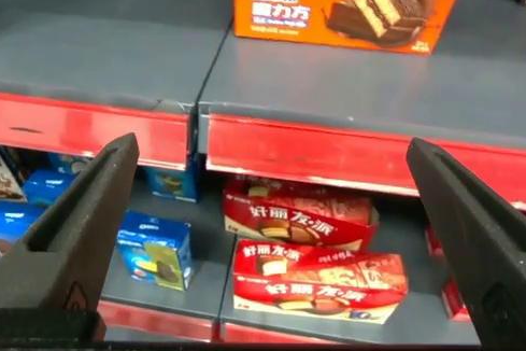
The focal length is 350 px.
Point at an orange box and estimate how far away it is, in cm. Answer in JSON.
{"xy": [360, 5], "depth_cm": 25.0}
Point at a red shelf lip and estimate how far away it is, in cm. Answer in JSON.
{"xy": [44, 124], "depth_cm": 23.5}
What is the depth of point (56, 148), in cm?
24.2
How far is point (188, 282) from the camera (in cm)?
51.4
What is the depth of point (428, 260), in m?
0.551
